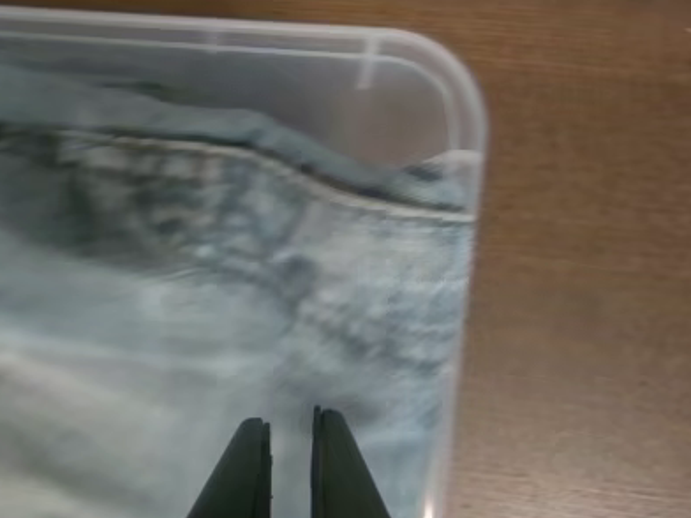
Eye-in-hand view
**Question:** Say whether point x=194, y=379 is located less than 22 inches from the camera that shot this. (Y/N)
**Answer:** Y

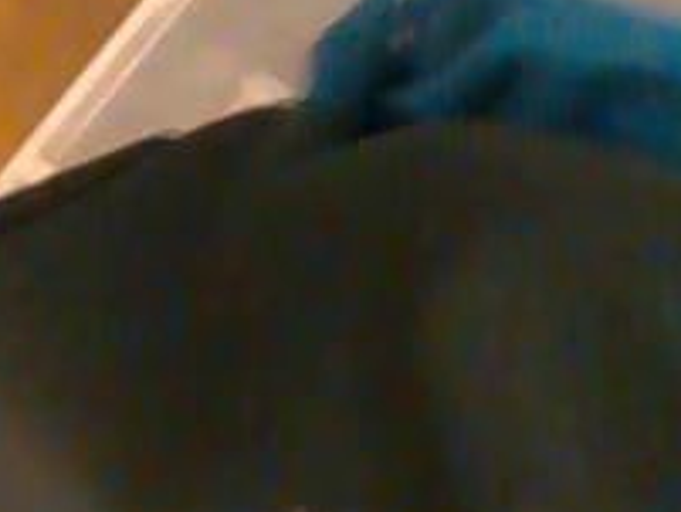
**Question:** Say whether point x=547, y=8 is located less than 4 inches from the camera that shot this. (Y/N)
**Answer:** N

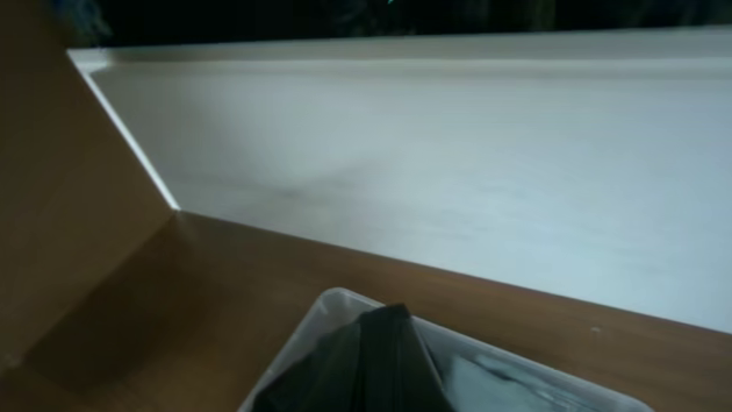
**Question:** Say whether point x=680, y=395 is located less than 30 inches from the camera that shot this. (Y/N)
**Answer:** Y

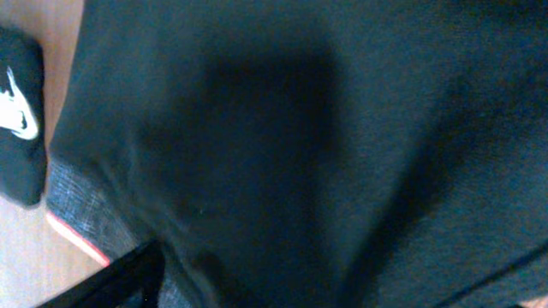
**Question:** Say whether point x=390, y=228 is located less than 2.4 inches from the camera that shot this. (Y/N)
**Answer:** N

